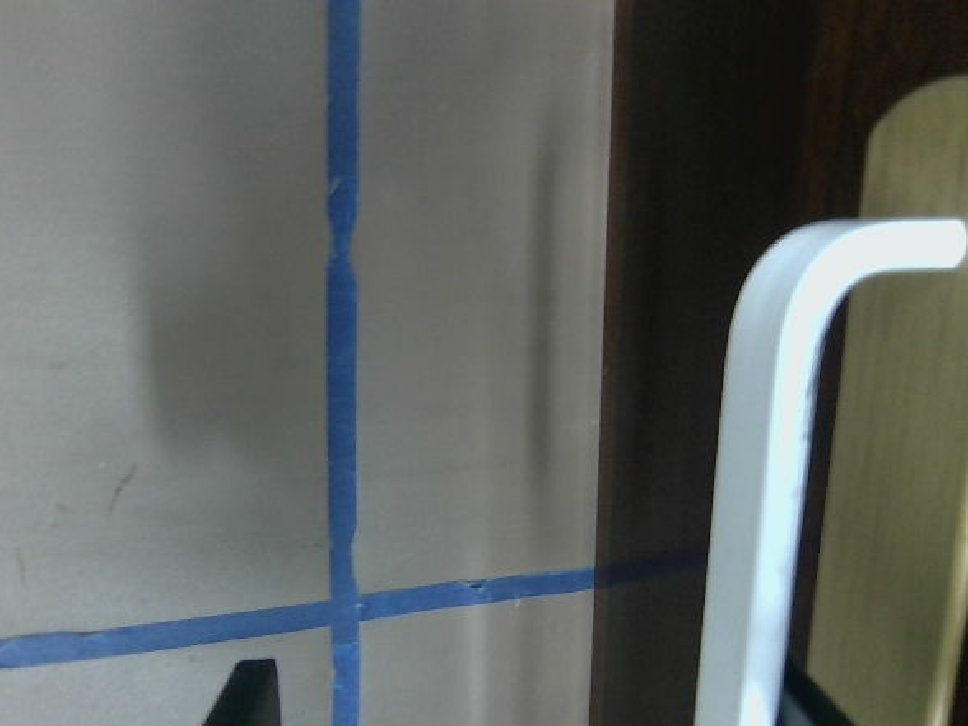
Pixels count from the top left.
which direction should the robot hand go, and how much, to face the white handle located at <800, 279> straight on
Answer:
Right: 5.0 centimetres / up: 8.1 centimetres.
